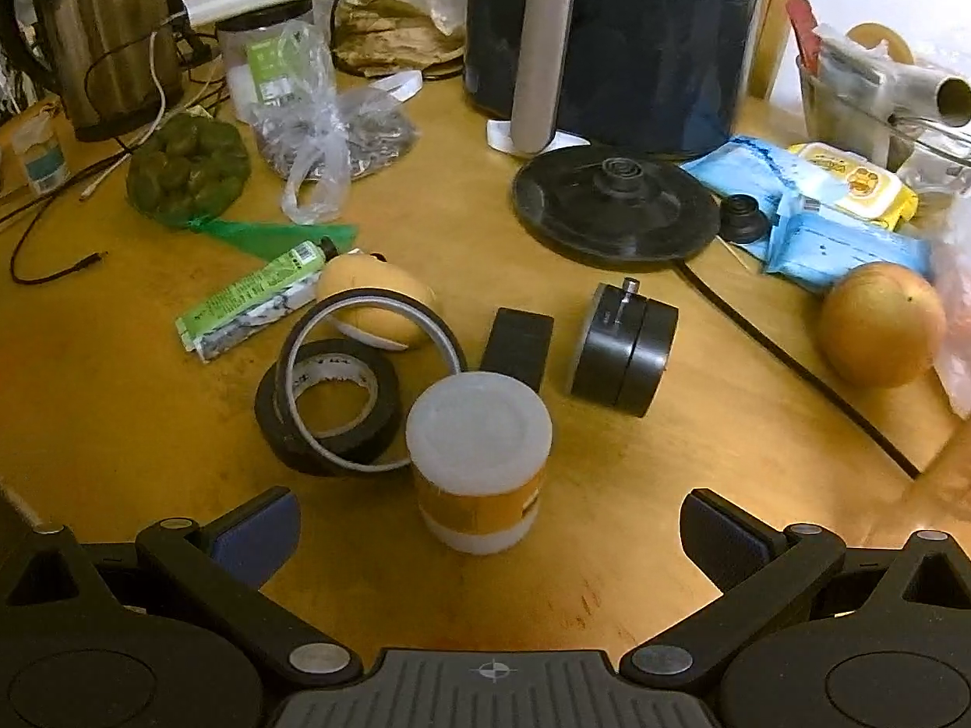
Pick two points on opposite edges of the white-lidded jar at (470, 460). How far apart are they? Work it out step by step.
Physical span ≈ 4.9 cm
Edge pixels: (408, 448), (542, 475)
Span in the image = √((542 − 408)² + (475 − 448)²) = 137 px
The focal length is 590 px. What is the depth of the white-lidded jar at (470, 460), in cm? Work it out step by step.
Distance from the camera = focal length × physical span / span in the image = 590 × 4.9 / 137 = 21.1 cm
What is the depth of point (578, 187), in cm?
40.5
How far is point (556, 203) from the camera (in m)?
0.395
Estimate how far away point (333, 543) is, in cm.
24.2
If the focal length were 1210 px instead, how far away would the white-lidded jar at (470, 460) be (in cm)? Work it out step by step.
Distance from the camera = focal length × physical span / span in the image = 1210 × 4.9 / 137 = 43.3 cm
